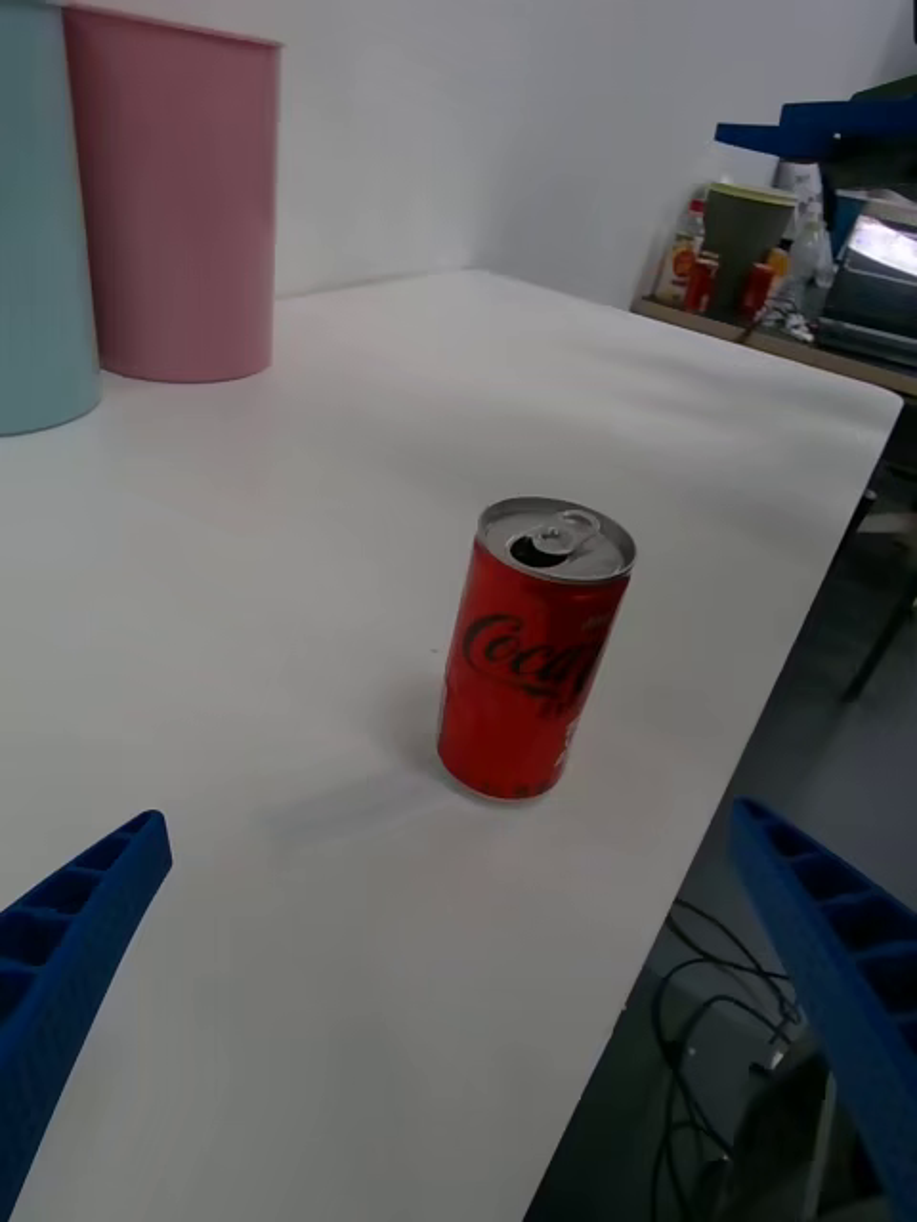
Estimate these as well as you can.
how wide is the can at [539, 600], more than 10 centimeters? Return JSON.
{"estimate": false}
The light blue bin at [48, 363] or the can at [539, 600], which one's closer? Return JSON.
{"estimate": "can"}
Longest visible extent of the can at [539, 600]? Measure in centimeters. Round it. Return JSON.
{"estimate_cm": 11}
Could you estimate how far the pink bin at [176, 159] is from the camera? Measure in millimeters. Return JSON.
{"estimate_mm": 484}
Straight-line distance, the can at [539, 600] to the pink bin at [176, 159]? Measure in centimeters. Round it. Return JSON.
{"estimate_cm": 44}
